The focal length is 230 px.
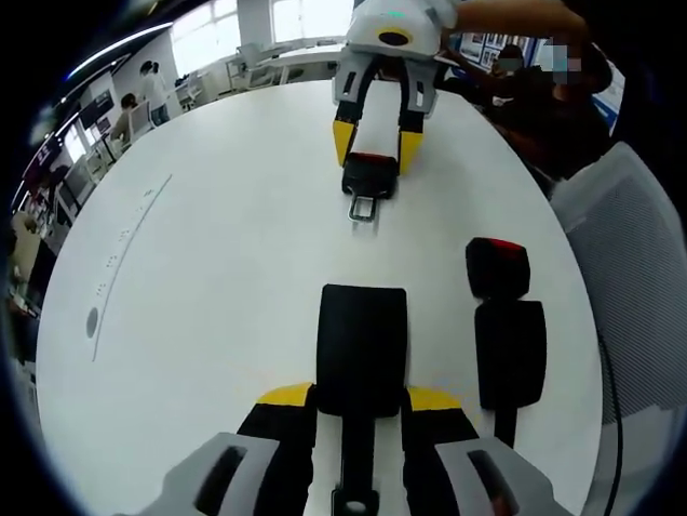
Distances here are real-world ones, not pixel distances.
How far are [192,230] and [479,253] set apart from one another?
10.78 inches

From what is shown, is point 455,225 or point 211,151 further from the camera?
point 211,151

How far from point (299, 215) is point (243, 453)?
7.45 inches

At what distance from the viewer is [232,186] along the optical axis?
239 millimetres

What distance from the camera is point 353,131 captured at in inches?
8.18

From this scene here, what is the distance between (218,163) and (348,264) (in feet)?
0.822

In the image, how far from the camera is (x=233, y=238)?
7.76 inches

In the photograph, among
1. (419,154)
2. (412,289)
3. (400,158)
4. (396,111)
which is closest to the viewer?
(412,289)

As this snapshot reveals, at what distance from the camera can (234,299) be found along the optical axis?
6.51 inches

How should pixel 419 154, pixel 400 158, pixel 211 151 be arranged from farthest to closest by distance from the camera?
pixel 211 151, pixel 419 154, pixel 400 158

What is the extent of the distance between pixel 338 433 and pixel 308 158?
0.904ft

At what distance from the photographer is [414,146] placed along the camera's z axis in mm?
203

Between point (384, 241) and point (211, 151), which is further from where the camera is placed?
point (211, 151)

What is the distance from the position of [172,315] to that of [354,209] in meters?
0.195

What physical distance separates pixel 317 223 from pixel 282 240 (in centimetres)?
3.4

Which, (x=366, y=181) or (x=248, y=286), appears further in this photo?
(x=366, y=181)

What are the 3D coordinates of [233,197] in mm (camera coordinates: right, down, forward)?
(-122, -69, 228)

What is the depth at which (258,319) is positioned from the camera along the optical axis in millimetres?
156

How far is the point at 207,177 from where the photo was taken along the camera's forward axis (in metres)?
0.257

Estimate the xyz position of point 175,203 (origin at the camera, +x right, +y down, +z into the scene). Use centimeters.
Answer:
(-22.2, -7.6, 23.6)

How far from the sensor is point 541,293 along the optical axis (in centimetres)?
15.7

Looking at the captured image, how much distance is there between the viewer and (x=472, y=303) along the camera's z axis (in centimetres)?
15.7

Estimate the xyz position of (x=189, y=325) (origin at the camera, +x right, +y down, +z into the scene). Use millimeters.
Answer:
(-130, 53, 154)
